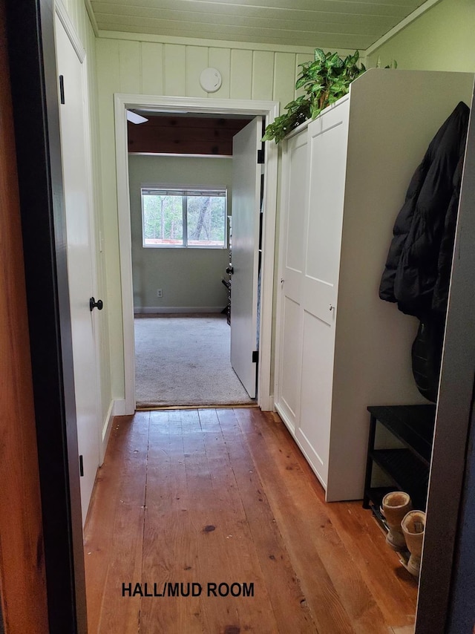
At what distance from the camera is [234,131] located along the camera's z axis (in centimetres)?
539

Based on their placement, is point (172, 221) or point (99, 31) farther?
point (172, 221)

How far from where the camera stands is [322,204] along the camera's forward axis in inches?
85.9

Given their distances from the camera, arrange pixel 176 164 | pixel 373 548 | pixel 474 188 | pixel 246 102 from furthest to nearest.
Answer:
pixel 176 164 → pixel 246 102 → pixel 373 548 → pixel 474 188

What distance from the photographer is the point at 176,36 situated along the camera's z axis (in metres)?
2.64

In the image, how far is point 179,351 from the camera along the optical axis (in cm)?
464

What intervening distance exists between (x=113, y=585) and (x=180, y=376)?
228 cm

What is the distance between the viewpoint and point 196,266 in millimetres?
6629

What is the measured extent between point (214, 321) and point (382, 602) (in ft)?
15.7

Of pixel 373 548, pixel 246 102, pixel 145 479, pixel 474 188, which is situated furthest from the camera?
pixel 246 102

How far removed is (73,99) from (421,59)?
5.75ft

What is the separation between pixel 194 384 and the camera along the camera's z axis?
144 inches

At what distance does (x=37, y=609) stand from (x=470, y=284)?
1.03m

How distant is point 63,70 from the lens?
1.70 meters

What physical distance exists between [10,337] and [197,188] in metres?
5.96

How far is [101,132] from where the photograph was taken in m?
2.73

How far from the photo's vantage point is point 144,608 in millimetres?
1537

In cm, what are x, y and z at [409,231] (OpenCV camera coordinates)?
(67, -33, 174)

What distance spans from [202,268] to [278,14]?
4.43 meters

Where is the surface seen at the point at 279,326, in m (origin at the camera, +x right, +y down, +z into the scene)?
(0.29, 0.06, 3.04)

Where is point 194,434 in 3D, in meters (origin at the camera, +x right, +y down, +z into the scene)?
(-0.28, 0.75, 2.82)

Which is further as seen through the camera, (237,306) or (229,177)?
(229,177)

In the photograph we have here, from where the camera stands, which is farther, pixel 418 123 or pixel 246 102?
pixel 246 102
